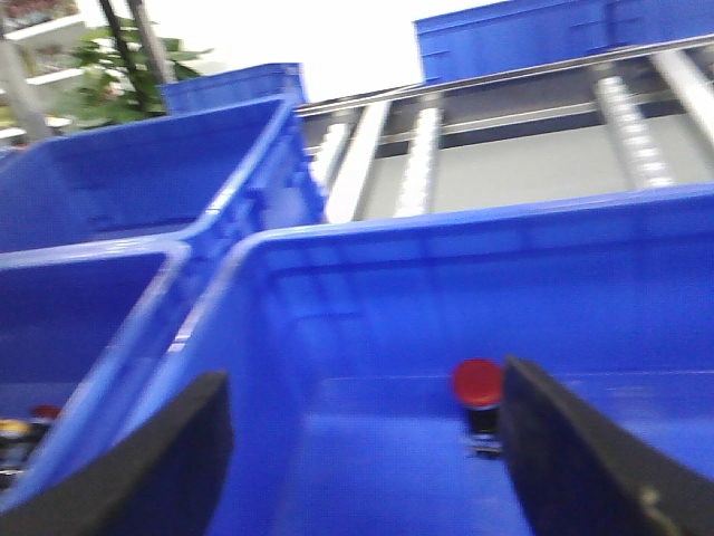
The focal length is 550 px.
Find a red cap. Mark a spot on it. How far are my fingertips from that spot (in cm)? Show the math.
Where the fingertips would meet: pixel (367, 406), depth ~ 11.7 cm
Red cap: pixel (476, 379), depth ~ 37.4 cm
Ahead = object depth - fingertip depth = 37.4 - 11.7 = 25.7 cm
Right of the fingertips ~ 8.1 cm
Down from the fingertips ~ 5.2 cm
Total distance = sqrt(ahead**2 + right**2 + down**2) = sqrt(25.7**2 + 8.1**2 + 5.2**2) = 27.4 cm
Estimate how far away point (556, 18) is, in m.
1.25
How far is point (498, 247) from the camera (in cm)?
38.1
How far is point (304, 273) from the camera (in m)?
0.43
